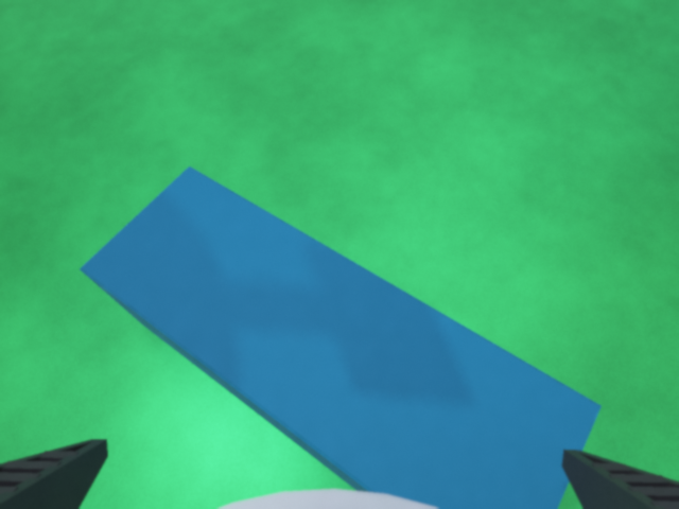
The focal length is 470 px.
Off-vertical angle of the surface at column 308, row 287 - 90°
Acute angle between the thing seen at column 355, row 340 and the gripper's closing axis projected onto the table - 34°
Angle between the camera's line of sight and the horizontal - 60°
